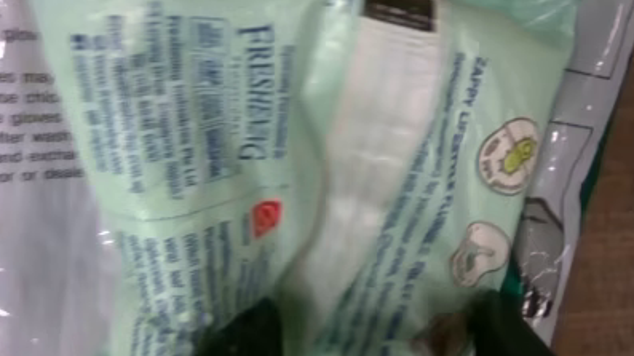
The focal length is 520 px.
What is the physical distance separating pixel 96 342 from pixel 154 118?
2.14 inches

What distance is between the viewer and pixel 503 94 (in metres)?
0.080

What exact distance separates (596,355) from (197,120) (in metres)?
0.109

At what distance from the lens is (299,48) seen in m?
0.076

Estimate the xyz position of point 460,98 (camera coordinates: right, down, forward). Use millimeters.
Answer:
(23, -12, 79)

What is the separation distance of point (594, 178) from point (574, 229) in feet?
0.041

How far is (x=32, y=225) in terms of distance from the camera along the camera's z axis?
0.097 meters

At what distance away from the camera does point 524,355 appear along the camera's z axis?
0.232ft

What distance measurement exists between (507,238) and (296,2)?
53mm

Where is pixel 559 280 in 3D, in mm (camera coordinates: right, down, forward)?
(55, 23, 114)

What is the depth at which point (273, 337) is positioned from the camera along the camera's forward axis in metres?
0.082

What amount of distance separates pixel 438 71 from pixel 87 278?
2.94 inches

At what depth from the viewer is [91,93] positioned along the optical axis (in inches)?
2.94

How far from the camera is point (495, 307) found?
0.085m

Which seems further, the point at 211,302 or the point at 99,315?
the point at 99,315

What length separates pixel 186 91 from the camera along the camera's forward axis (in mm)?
74

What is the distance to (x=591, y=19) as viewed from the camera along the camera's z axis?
94 millimetres

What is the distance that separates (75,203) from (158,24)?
42 mm

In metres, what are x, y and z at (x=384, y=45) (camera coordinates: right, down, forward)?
(0.010, -0.020, 0.076)

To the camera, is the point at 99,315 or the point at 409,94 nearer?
the point at 409,94
